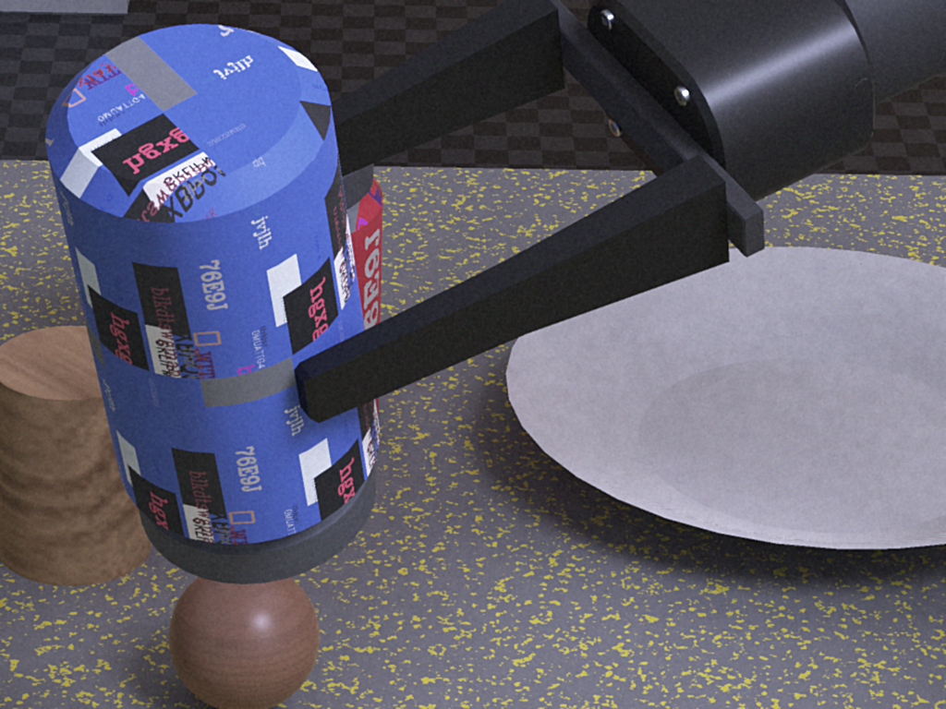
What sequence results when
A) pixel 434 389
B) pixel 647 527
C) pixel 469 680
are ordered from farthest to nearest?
pixel 434 389, pixel 647 527, pixel 469 680

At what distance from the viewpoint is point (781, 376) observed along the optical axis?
4.127 feet

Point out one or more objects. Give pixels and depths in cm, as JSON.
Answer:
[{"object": "cylinder", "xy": [61, 466], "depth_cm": 111.6}]

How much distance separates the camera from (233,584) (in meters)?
1.058

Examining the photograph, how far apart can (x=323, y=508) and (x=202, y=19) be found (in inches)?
101.48

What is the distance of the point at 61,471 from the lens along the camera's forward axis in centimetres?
111.6

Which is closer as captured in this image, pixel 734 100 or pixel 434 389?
pixel 734 100

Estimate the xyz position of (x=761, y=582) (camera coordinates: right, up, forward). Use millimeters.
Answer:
(88, -69, 1149)

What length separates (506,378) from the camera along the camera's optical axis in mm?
1208

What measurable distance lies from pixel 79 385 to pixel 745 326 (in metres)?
0.265

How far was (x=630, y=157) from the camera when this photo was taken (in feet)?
10.562

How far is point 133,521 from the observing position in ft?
3.727

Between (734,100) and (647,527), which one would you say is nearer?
(734,100)

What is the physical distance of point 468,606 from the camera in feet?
3.712

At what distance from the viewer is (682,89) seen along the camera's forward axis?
2.975 ft

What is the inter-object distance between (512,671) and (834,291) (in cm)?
24.5

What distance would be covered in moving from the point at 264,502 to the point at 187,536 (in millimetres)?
24

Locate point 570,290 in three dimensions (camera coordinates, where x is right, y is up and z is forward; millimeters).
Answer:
(23, 15, 893)
